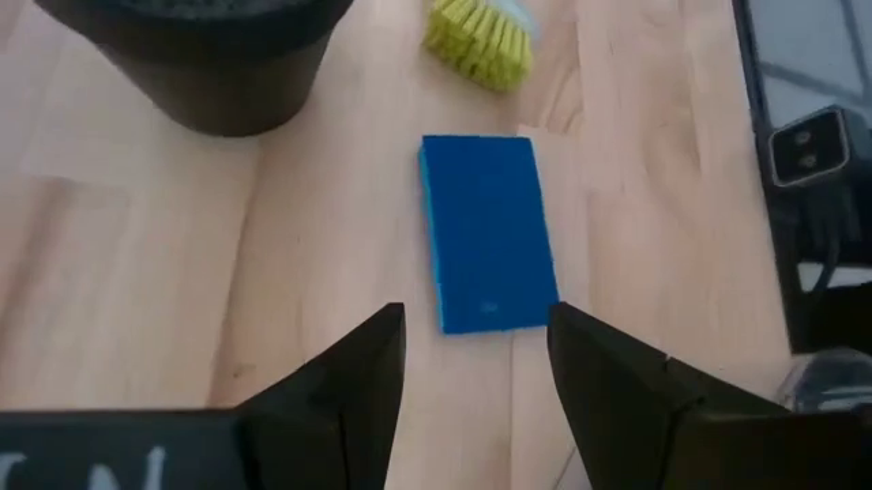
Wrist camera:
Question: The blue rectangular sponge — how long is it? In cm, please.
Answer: Looks like 10.4 cm.

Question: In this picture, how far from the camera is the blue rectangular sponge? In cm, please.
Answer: Roughly 23.3 cm from the viewpoint.

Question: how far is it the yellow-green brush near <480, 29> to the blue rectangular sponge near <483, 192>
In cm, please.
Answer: Around 9.0 cm.

